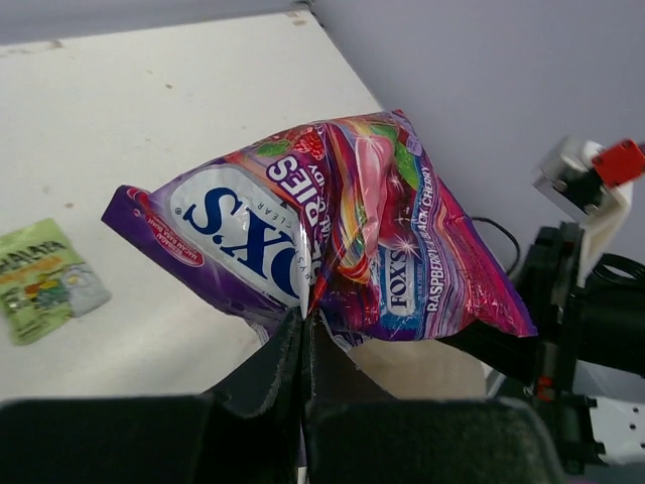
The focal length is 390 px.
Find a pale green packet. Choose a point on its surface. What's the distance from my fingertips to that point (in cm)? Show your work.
Where the fingertips would meet: at (307, 310), depth ≈ 14.8 cm
Pale green packet: at (40, 277), depth ≈ 36.9 cm
Forward = object depth − fingertip depth = 36.9 − 14.8 = 22.1 cm
Right of the fingertips ≈ -26.6 cm
Down from the fingertips ≈ 0.7 cm
Straight-line distance = √(forward² + right² + down²) = √(22.1² + (-26.6)² + 0.7²) = 34.6 cm
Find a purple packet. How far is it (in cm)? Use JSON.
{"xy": [343, 242], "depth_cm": 13.4}
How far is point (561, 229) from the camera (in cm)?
25.2
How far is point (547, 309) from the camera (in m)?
0.247
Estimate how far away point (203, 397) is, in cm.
3.4
